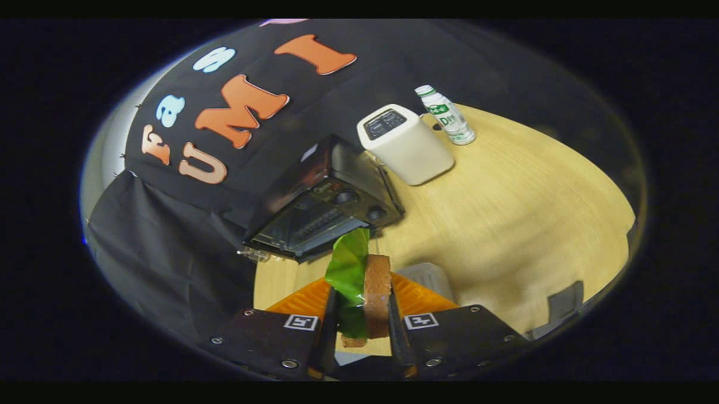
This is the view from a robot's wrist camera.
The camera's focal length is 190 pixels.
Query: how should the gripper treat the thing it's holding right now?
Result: keep a gentle, steady grip so the soft-looking pieces don't get crushed or slip apart.
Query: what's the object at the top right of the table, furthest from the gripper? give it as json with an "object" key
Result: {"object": "white and green bottle"}
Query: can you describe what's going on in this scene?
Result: a gripper is holding a green leaf and a brown bread-like piece over a pale wooden table. a black toaster oven, a white box-shaped container and a white and green bottle sit on the table. behind them is a dark cloth backdrop with colorful letters on it.
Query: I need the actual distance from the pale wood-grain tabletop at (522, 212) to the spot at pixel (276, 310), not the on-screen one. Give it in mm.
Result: Approximately 312 mm.
